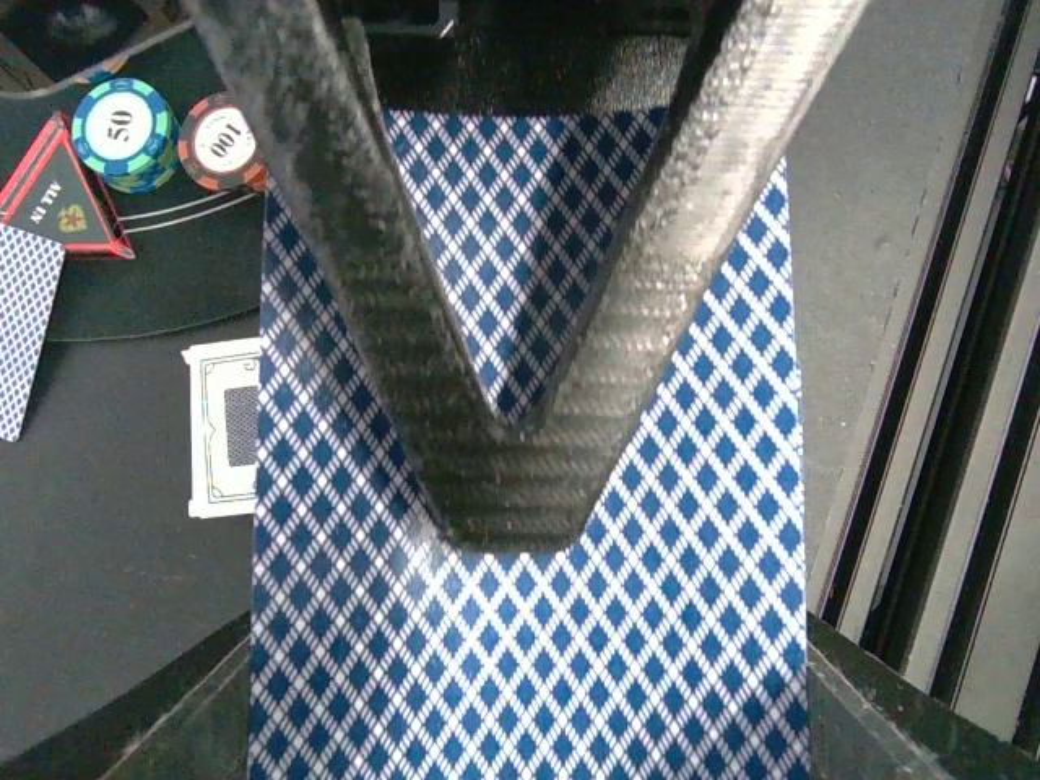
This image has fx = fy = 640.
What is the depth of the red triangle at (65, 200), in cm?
26.0
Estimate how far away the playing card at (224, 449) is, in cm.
23.7
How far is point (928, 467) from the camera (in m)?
0.231
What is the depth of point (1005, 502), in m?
0.223
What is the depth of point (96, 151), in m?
0.248
